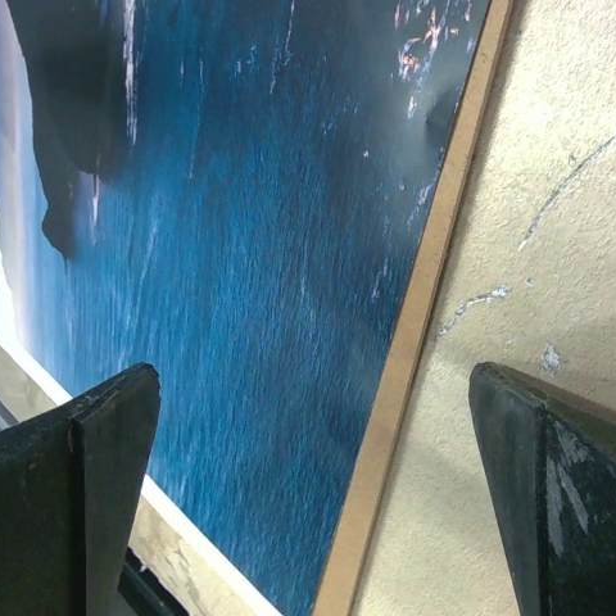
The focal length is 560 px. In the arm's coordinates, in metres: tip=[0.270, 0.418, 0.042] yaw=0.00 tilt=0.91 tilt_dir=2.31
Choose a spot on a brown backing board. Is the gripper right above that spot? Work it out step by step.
Brown backing board: pixel (339, 587)
Going straight down, the gripper lands at: (377, 348)
Error right in the image ≈ -0.017 m
Error up in the image ≈ -0.101 m
Image right, in the arm's axes = (cos(yaw), sin(yaw)) = (cos(0.00), sin(0.00)) = (1.000, 0.000)
Image up, in the arm's axes = (-sin(yaw), cos(yaw)) = (0.000, 1.000)
Move = error right · image right + error up · image up = -0.017 · (1.000, 0.000) + (-0.101) · (0.000, 1.000) = (-0.017, -0.101) m
Goal = tip + move = (0.270, 0.418) + (-0.017, -0.101) = (0.253, 0.317) m
Distance to move = √((-0.017)² + (-0.101)²) = 0.102 m
Lined up (within 0.02 m)? 0.102 ≥ 0.02, so no
